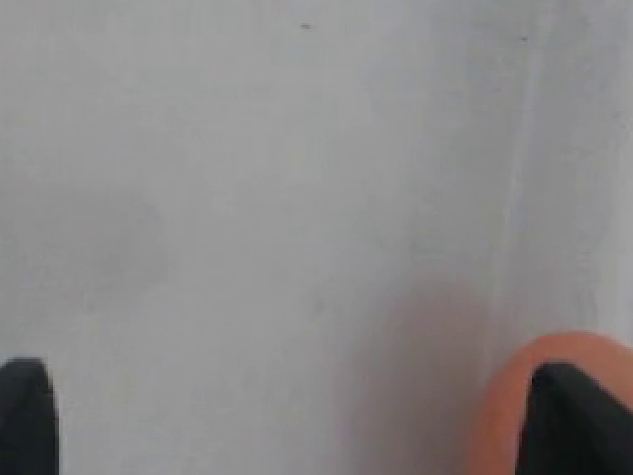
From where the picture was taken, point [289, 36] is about 18.2 cm away.
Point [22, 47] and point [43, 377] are 6.6 cm apart.
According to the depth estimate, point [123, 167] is 16.9 cm from the camera.
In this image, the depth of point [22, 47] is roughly 15.8 cm.
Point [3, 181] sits 15.9 cm from the camera.
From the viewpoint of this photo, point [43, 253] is 16.4 cm away.
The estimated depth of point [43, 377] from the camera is 11.2 cm.
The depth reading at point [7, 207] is 16.0 cm.
